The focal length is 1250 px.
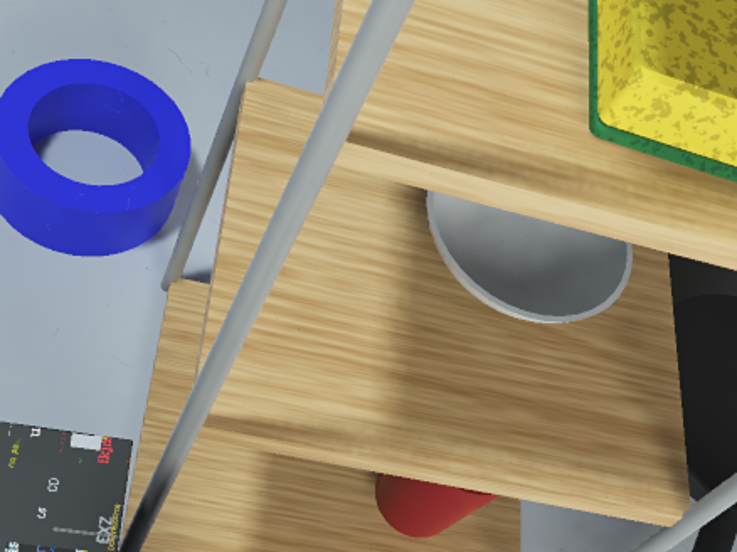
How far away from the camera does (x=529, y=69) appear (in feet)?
1.302

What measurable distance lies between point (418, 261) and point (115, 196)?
232mm

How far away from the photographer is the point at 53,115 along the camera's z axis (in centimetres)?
78.9

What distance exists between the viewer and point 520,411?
56.1 cm

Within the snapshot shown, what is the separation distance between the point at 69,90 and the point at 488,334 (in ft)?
1.113

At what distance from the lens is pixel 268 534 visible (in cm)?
69.9

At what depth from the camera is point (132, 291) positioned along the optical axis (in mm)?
765

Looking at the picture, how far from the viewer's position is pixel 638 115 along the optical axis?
37.8 centimetres

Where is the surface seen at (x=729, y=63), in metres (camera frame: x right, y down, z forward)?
(0.112, -0.066, 0.379)

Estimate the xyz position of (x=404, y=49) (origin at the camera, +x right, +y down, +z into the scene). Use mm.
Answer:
(11, -70, 384)

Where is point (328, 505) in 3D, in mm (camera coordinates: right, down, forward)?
(-22, 130, 719)

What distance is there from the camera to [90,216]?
2.402 ft

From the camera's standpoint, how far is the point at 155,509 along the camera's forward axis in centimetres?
56.9

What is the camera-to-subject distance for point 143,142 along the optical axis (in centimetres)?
79.9
